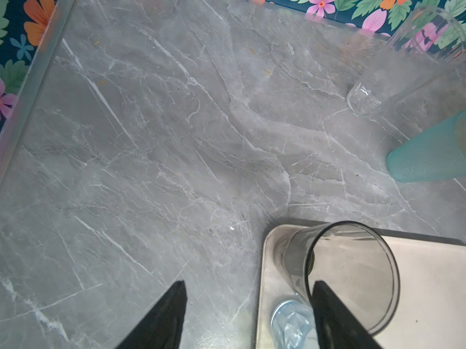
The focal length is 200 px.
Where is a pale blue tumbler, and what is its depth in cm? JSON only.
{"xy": [461, 148], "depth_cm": 24.3}
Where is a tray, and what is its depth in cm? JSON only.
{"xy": [443, 322], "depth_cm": 31.1}
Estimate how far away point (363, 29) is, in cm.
44.5
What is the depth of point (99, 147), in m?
0.287
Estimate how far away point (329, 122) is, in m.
0.359
